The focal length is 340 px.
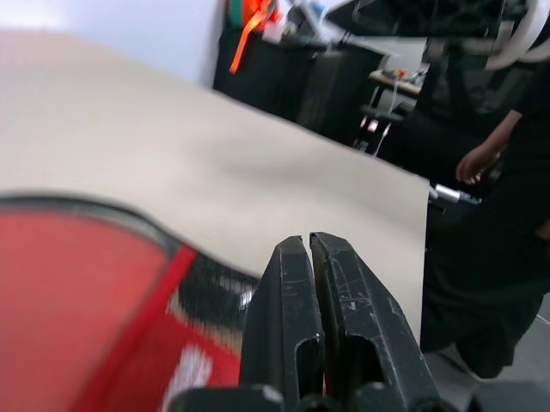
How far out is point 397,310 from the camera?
6.7 cm

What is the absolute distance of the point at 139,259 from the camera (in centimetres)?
21.6

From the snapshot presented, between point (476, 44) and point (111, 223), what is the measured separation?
26.5 cm

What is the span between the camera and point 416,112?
3.564 ft

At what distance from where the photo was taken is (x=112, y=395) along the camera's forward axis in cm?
14.7

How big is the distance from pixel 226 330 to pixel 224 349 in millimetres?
13

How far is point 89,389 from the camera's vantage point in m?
0.15

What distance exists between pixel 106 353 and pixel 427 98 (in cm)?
112.6

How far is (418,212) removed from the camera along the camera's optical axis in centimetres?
42.3

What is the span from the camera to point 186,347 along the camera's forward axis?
0.17 metres

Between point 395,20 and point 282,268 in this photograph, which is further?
point 395,20

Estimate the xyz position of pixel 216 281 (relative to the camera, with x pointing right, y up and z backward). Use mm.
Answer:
(-37, -47, -217)

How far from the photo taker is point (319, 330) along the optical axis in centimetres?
6.1

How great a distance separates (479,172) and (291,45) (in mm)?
657

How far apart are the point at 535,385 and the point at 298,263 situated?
45 mm

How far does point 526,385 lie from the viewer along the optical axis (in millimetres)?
50

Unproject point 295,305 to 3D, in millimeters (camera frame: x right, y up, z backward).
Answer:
(4, -19, -66)

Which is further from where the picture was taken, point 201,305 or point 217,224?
point 217,224

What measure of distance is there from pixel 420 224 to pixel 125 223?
316mm

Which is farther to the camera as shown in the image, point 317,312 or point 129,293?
point 129,293

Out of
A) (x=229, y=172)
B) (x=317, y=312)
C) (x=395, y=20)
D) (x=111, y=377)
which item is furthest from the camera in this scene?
(x=229, y=172)

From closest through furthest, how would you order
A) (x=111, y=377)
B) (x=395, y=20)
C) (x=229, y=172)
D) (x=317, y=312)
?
(x=317, y=312) < (x=111, y=377) < (x=395, y=20) < (x=229, y=172)

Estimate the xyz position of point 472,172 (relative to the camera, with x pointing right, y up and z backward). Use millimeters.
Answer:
(527, 99, -892)
